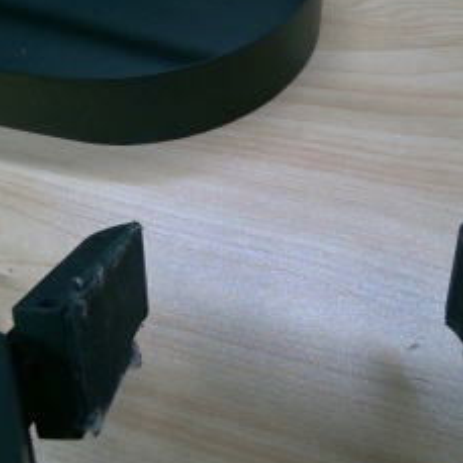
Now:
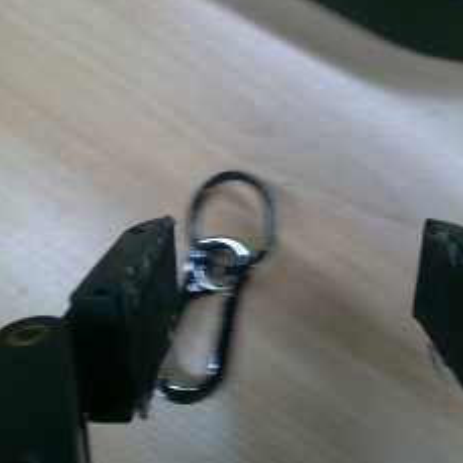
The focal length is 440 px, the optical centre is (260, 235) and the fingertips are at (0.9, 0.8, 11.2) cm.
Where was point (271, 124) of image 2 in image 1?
out of view
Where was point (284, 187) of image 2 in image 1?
[3, 272]
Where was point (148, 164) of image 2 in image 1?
out of view
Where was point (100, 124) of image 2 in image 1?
out of view
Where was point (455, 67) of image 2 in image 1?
[152, 146]
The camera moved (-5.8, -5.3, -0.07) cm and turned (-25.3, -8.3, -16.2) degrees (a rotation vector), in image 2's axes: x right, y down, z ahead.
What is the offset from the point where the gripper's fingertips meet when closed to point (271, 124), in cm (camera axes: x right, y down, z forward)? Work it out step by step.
Same point in image 1: out of view, so can't triangulate
Depth by eye ~ 13.6 cm
Right of the camera = (x - centre x) * depth / focal length = (271 - 260) * 13.6 / 440 = 0.3 cm
Down from the camera = (y - centre y) * depth / focal length = (124 - 235) * 13.6 / 440 = -3.4 cm
Offset = (right, down, depth) - fingertips = (0.3, -3.4, 13.6) - (0.9, 0.8, 11.2) = (-0.6, -4.2, 2.4) cm
Between the fingers? no
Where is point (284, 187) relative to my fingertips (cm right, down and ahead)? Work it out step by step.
Same point in image 1: (3, 272)
Lens distortion: small
Corrected for the turn = (3, 272) rotated by (25.3, 8.3, 16.2) degrees = (90, 9)
Shift in x = 90 - 284 = -194 px
Pixels from centre = 90 - 260 = -170 px
Depth = (focal length * move right - pixels from centre * move ahead) / shift = (440 * (-5.8) - (-170) * (-0.07)) / (-194) = (-2552 - 11.9) / (-194) = -2563.9 / (-194) = 13.2 cm
Right of the camera = (x - centre x) * depth / focal length = (284 - 260) * 13.2 / 440 = 0.7 cm
Down from the camera = (y - centre y) * depth / focal length = (187 - 235) * 13.2 / 440 = -1.4 cm
Offset = (right, down, depth) - fingertips = (0.7, -1.4, 13.2) - (0.9, 0.8, 11.2) = (-0.2, -2.2, 2.0) cm
Between the fingers? no
